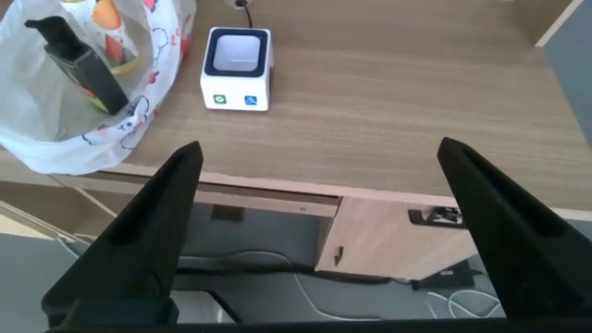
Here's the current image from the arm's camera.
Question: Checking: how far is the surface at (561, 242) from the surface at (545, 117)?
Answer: Around 54.4cm, point to point.

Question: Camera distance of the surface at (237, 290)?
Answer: I'd say 99.6cm.

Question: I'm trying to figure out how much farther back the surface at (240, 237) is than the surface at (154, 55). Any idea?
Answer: Roughly 62.9cm.

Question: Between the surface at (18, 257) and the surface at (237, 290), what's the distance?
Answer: About 75.0cm apart.

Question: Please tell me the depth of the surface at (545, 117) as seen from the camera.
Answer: Somewhere near 48.8cm.

